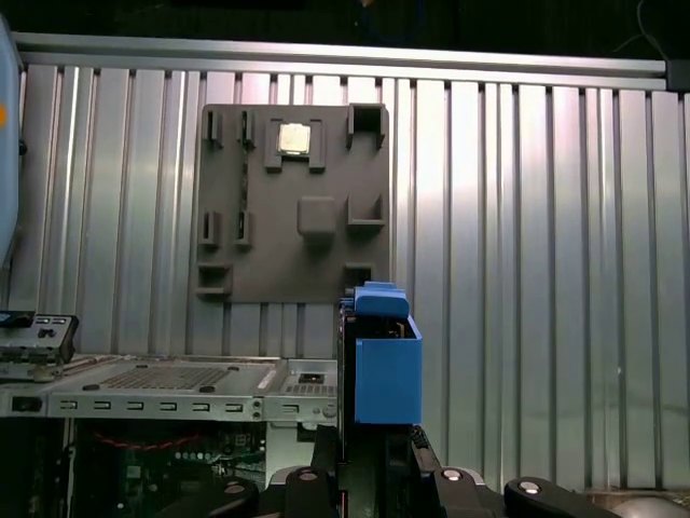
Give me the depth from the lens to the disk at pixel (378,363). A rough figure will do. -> About 5in.
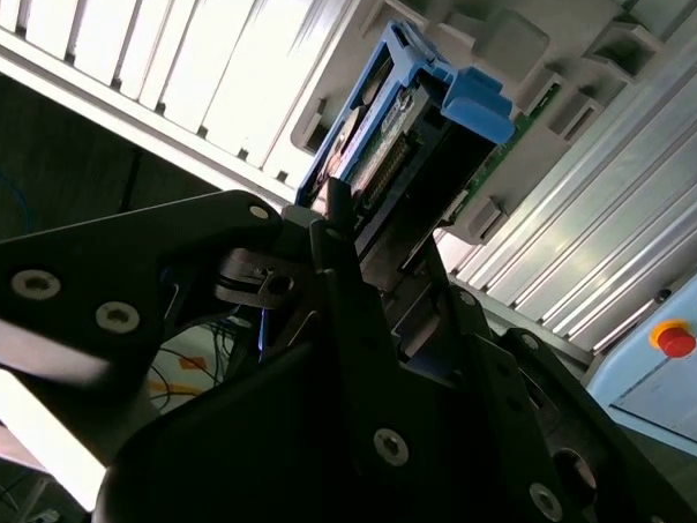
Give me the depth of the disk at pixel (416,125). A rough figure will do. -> About 5in.
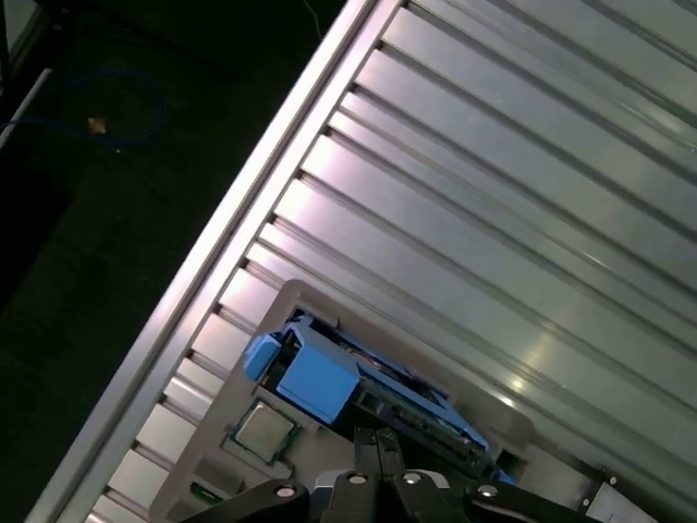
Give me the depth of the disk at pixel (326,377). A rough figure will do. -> About 7in.
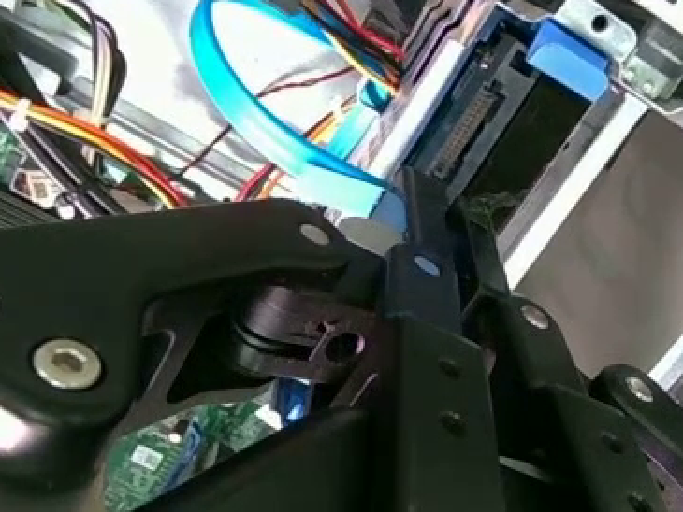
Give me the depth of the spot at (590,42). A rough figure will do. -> About 6in.
